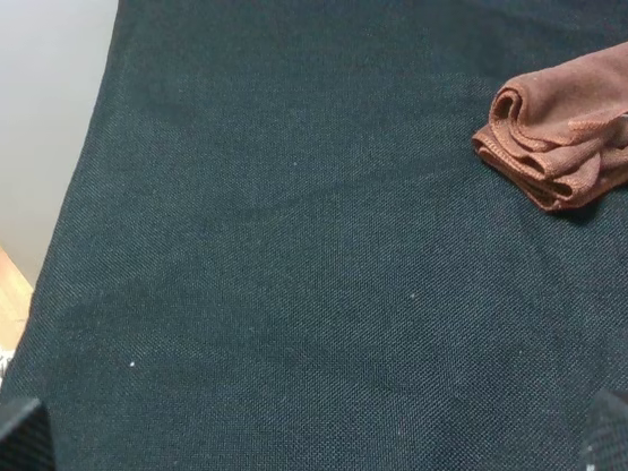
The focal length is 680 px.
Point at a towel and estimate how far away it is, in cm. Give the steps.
Position in the image: (566, 137)
Edge pixels: (554, 67), (596, 198)
Apparent span = sqrt((596 - 554)^2 + (198 - 67)^2) = 138 px
True span ≈ 8.6 cm
Distance from the camera = focal length * true span / apparent span = 680 * 8.6 / 138 = 42.4 cm
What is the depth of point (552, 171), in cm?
40.4
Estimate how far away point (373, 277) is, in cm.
41.2
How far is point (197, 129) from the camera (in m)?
0.489
